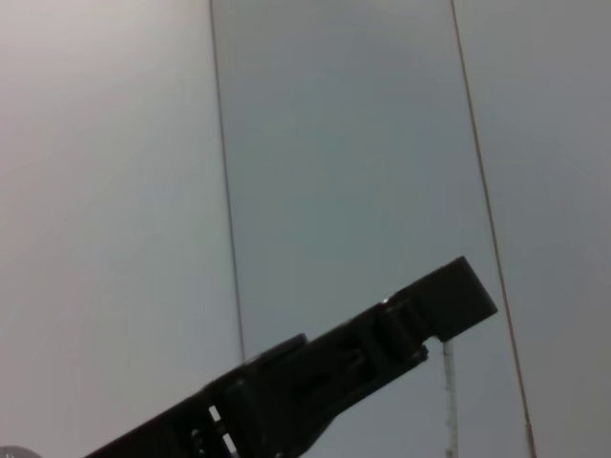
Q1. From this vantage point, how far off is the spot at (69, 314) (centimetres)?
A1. approximately 69 cm

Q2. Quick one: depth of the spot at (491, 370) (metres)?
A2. approximately 0.48 m

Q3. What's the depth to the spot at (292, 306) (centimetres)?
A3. approximately 70 cm

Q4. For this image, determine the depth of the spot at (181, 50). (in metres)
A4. approximately 0.88 m

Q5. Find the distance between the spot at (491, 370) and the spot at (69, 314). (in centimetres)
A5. approximately 49 cm

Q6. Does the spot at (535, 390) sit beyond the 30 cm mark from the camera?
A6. yes

